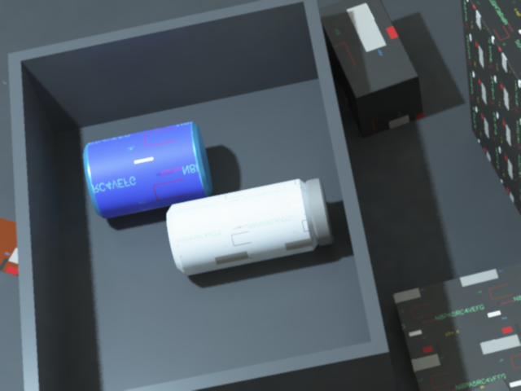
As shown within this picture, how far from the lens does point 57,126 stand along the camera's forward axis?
159.3cm

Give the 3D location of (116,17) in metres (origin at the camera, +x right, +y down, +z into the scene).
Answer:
(-0.153, -0.190, 1.682)

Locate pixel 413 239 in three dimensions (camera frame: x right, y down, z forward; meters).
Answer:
(0.142, 0.040, 1.464)

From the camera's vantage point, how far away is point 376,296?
129.6 cm

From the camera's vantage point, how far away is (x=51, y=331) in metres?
1.40

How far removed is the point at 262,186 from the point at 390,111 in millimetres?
143

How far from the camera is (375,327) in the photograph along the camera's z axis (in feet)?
4.20

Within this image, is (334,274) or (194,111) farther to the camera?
(194,111)

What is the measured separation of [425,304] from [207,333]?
0.20 m

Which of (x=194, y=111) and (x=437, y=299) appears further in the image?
(x=194, y=111)

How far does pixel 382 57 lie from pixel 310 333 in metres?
0.28

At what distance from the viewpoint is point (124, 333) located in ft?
4.77

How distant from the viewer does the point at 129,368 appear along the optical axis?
143.1 cm

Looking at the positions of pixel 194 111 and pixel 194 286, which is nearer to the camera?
pixel 194 286

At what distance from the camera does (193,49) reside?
60.07 inches

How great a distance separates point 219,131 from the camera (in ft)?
5.15

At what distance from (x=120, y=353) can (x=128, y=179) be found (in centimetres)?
16.3

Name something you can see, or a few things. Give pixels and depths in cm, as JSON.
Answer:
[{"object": "jar", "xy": [249, 226], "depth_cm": 142.4}]
